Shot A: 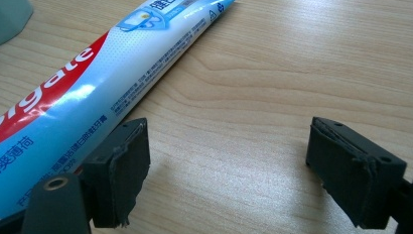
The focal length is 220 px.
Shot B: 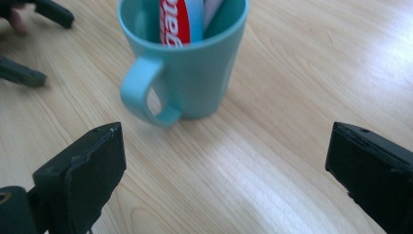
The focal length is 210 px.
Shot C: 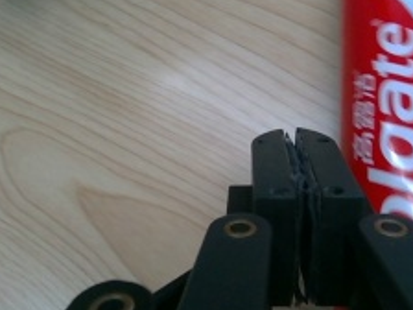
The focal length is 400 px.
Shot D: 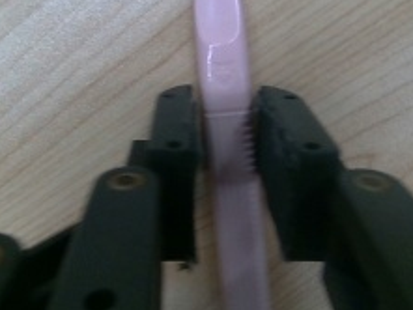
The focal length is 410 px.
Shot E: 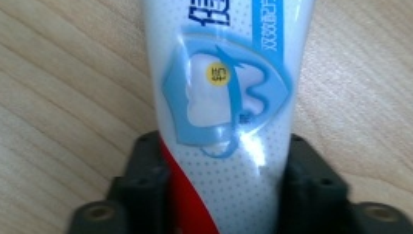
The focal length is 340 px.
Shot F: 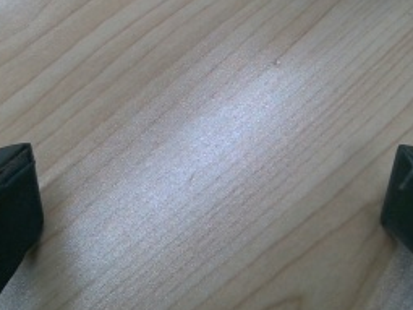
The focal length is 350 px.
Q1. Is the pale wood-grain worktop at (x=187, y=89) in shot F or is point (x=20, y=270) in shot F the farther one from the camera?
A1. The pale wood-grain worktop at (x=187, y=89) in shot F

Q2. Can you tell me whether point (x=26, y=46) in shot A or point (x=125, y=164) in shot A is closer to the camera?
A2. Point (x=125, y=164) in shot A

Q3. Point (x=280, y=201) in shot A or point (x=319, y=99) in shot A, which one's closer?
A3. Point (x=280, y=201) in shot A

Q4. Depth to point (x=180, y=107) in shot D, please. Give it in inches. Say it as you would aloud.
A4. Three inches

